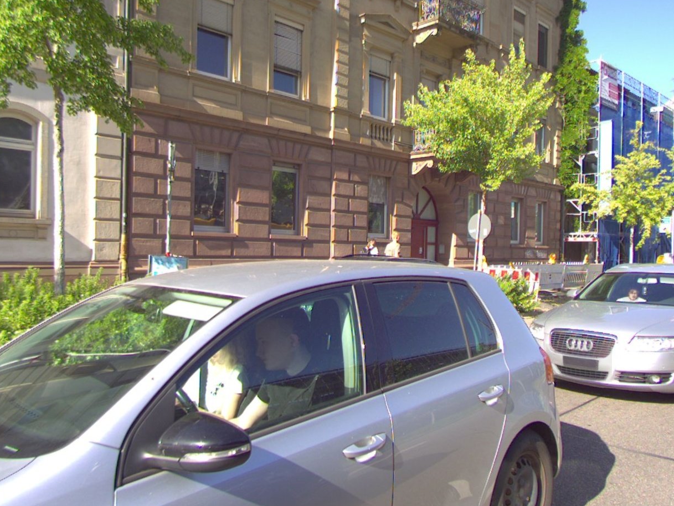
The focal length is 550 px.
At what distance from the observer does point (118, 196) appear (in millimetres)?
11473

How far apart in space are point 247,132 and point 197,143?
142 cm

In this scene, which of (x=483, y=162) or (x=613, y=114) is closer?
(x=483, y=162)

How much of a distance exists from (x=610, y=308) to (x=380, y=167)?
36.9 feet

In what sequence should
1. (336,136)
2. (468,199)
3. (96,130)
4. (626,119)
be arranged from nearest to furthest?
(96,130) → (336,136) → (468,199) → (626,119)

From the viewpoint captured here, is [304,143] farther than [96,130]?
Yes

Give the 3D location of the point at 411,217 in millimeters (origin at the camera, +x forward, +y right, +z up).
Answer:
(18114, 2419, 1116)

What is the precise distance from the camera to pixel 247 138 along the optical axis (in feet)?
44.9

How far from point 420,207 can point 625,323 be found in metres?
13.9

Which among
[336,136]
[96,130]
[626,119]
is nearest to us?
[96,130]

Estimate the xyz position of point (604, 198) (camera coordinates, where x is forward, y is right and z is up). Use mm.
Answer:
(21704, 10225, 2022)

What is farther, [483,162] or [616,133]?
[616,133]

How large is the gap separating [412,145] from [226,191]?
717 centimetres

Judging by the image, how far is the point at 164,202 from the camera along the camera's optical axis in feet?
40.0

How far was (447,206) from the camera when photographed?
66.3 feet

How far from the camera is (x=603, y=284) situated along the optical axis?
311 inches

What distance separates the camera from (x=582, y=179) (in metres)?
22.2

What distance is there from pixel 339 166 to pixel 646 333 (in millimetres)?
10903

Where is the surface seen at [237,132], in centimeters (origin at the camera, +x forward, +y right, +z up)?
(1347, -246, 288)

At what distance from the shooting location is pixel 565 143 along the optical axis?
84.7 feet

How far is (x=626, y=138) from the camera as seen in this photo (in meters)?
26.8

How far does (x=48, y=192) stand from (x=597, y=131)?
86.9ft

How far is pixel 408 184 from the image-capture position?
18.0 meters
